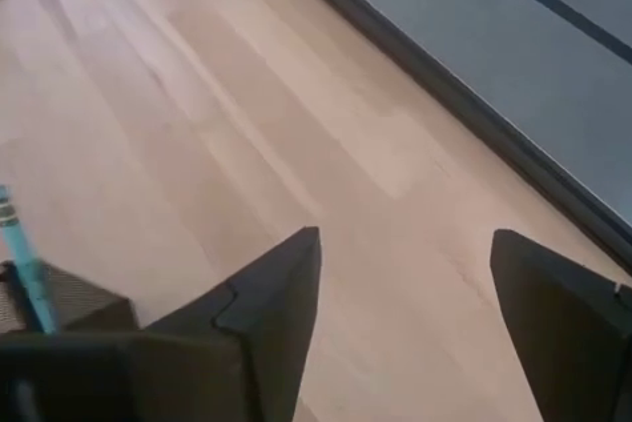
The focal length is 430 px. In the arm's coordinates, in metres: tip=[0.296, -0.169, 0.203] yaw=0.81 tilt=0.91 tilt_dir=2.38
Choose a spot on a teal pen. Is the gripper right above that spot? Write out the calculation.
Teal pen: pixel (28, 264)
Where the gripper would land: (384, 379)
Error right in the picture ≈ -0.185 m
Error up in the picture ≈ 0.041 m
Picture right, in the arm's axes = (cos(yaw), sin(yaw)) = (cos(0.81), sin(0.81)) = (0.689, 0.724)
Picture up, in the arm's axes = (-sin(yaw), cos(yaw)) = (-0.724, 0.689)
Move = error right × picture right + error up × picture up = -0.185 × (0.689, 0.724) + 0.041 × (-0.724, 0.689) = (-0.157, -0.106) m
Target = tip + move = (0.296, -0.169) + (-0.157, -0.106) = (0.139, -0.275) m
Length of the move = √((-0.157)² + (-0.106)²) = 0.189 m
Lined up (within 0.02 m)? 0.189 ≥ 0.02, so no
